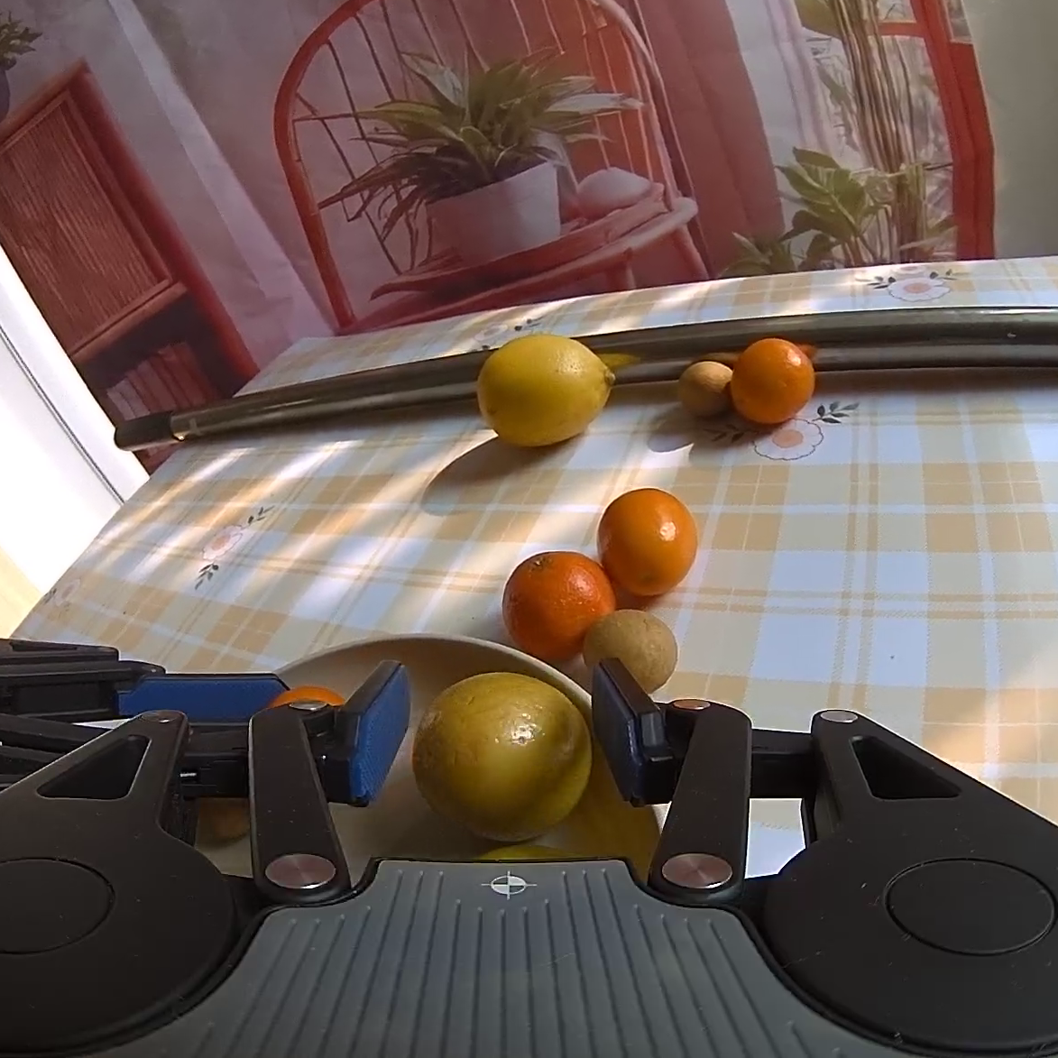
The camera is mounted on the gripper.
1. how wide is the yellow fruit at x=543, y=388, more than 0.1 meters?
no
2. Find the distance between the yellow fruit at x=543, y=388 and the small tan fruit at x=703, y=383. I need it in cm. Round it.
7 centimeters
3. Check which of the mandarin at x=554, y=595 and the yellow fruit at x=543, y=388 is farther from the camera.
The yellow fruit is the more distant one.
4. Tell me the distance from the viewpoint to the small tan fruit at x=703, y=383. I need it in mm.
About 283 millimeters from the camera.
